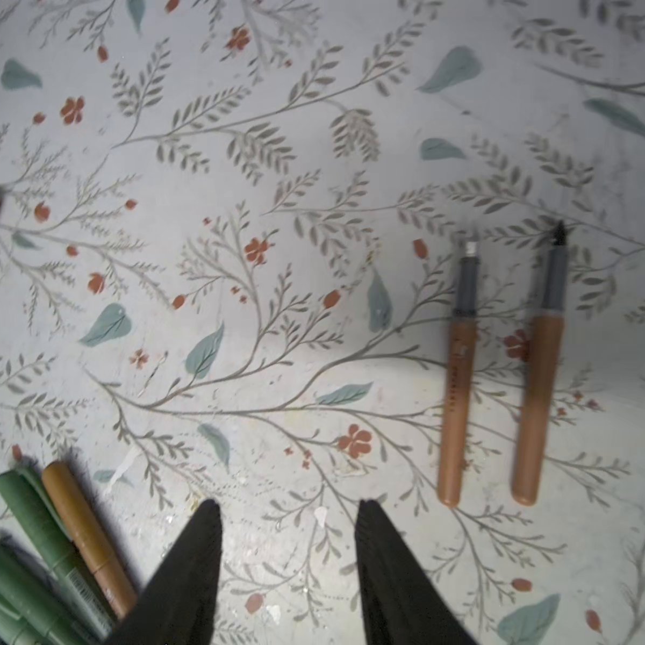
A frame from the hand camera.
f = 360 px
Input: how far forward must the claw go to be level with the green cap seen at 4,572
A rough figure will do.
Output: 5 centimeters
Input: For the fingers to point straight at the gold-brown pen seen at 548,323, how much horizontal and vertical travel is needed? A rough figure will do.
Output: right by 11 centimeters; up by 1 centimeter
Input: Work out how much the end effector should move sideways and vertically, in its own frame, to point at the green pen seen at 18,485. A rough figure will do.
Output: left by 15 centimeters; down by 8 centimeters
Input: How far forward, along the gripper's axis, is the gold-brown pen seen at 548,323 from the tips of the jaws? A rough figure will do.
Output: 8 centimeters
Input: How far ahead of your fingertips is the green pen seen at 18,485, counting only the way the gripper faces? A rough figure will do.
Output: 8 centimeters
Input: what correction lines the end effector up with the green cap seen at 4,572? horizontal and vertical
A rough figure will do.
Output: left by 16 centimeters; down by 12 centimeters
